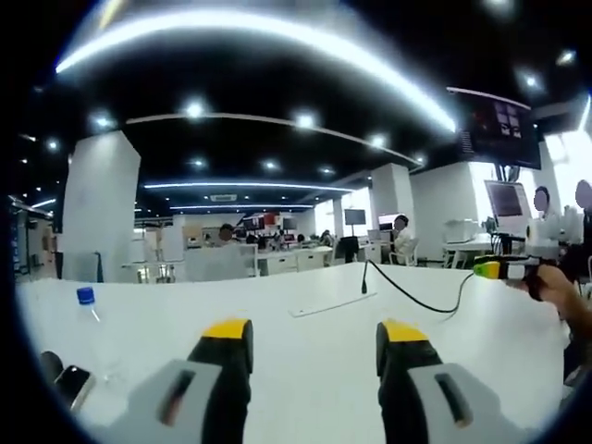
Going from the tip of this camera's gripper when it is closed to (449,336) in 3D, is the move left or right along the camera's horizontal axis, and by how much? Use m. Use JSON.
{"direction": "right", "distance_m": 0.256}

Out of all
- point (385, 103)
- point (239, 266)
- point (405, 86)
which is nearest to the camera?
point (239, 266)

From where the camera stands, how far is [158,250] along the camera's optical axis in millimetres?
2019

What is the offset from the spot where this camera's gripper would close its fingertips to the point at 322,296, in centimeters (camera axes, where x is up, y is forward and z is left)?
(-17.3, 48.9, -4.5)

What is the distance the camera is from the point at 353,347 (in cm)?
29.2

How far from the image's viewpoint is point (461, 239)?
5.741ft

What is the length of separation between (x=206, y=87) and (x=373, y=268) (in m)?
2.716

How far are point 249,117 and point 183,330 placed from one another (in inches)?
106.26

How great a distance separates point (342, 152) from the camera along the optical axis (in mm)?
4121

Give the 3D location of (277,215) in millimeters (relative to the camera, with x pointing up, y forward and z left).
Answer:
(369, 5800, 939)

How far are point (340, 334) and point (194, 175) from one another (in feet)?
17.036

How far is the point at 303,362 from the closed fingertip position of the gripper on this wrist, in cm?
21.2

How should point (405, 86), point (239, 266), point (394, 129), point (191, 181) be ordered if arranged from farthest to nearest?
point (191, 181) → point (394, 129) → point (405, 86) → point (239, 266)

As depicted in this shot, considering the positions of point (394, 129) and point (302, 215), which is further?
point (302, 215)

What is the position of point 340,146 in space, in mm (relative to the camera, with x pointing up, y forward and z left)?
(1739, 3873, -671)

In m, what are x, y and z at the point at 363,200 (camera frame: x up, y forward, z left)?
(0.937, 6.313, -1.824)

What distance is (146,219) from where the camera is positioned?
14.313 feet

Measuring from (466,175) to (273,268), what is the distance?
4863 mm

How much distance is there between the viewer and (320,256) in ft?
8.867

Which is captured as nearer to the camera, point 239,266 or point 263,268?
point 239,266

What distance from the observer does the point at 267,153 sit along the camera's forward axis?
3.952 m

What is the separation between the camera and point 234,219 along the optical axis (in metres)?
5.717

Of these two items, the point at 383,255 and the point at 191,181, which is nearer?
the point at 383,255

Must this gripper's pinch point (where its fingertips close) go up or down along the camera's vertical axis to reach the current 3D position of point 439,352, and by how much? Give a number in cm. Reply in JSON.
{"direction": "down", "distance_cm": 14.7}

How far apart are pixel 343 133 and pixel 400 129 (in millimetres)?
1137

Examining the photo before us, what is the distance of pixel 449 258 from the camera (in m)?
2.044

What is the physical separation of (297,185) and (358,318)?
16.970 feet
